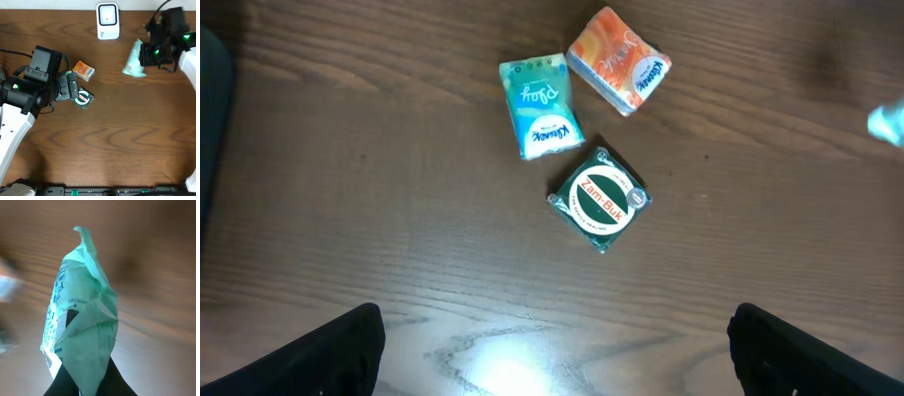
Looking at pixel (85, 278) and pixel (122, 295), the one further back is pixel (122, 295).
In camera coordinates, the teal packet at (84, 325) has a depth of 74 millimeters.
Relative to the camera, pixel (150, 347) sits at a depth of 241 millimeters.
Between pixel (16, 219) and pixel (183, 264), the lens is nearest to pixel (183, 264).
